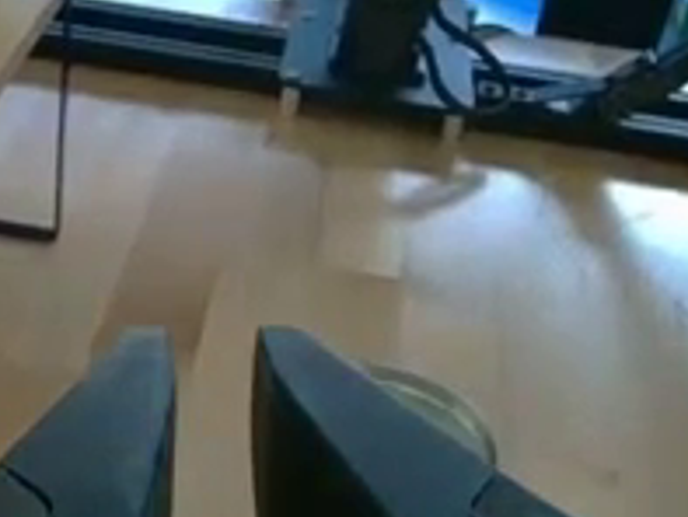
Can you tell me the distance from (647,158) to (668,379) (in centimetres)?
22.9

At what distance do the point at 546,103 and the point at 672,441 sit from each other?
0.956 feet

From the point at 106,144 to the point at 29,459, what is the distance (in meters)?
0.625

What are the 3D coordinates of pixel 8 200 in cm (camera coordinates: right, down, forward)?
(-18.7, -3.2, 61.2)

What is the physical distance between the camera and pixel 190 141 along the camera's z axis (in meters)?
0.704

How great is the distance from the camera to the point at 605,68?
0.865 m

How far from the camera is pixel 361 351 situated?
1.847 ft

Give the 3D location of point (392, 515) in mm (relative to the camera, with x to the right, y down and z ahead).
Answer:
(3, 15, 72)

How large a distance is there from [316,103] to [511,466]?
0.328 m

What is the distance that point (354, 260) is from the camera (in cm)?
62.8

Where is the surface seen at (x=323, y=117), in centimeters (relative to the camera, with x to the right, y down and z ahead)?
(-1.6, -9.4, 76.0)

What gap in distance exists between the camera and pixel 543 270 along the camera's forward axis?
65.2 cm

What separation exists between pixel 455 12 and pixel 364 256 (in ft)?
0.963

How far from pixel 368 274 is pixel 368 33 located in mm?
205

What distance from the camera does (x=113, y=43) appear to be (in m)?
0.765

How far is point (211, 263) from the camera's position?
1.970ft

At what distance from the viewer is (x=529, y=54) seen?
0.861 m

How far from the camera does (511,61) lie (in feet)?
2.780
